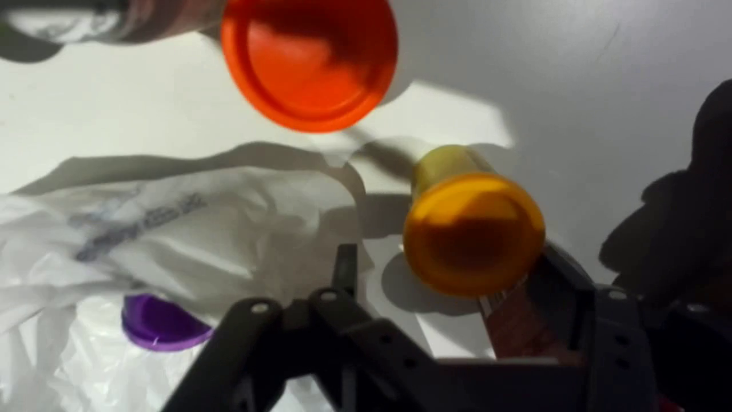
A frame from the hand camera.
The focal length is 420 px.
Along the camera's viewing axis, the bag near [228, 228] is 16 centimeters out.
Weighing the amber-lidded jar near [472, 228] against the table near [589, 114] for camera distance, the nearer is the amber-lidded jar.
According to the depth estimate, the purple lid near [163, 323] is 20 centimeters from the camera.
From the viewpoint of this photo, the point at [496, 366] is 9 centimeters away.
